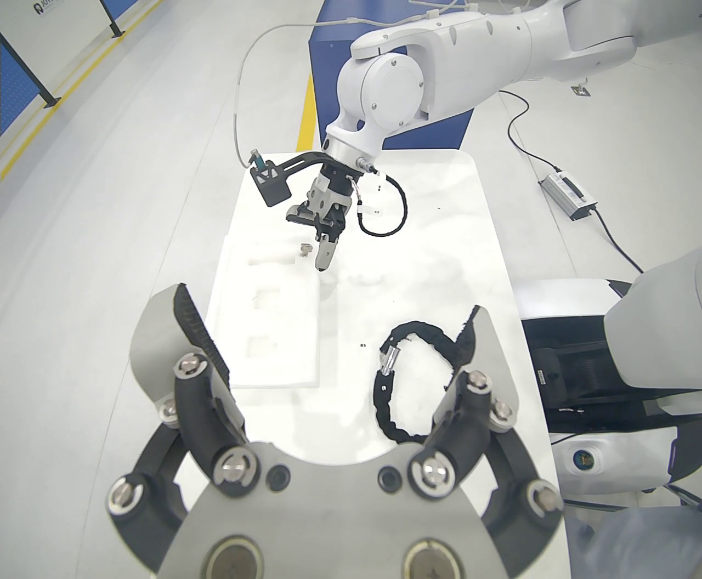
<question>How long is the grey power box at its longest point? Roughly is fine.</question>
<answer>About 1 ft.</answer>
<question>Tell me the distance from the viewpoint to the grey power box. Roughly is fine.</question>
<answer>Depth: 4 ft.</answer>
